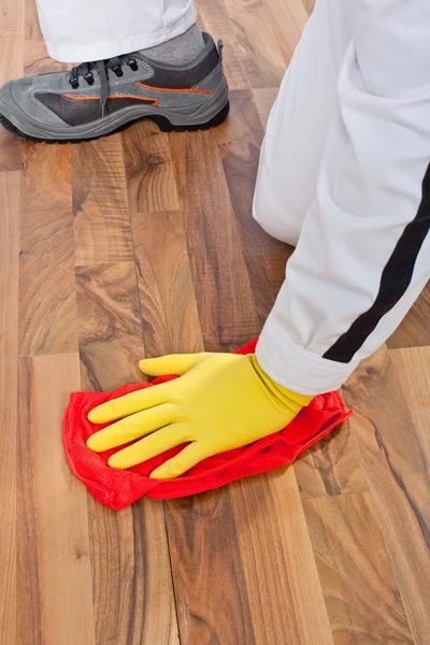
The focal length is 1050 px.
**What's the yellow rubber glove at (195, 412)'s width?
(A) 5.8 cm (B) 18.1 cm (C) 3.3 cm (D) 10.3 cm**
D

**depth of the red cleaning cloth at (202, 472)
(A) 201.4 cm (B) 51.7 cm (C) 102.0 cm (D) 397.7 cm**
C

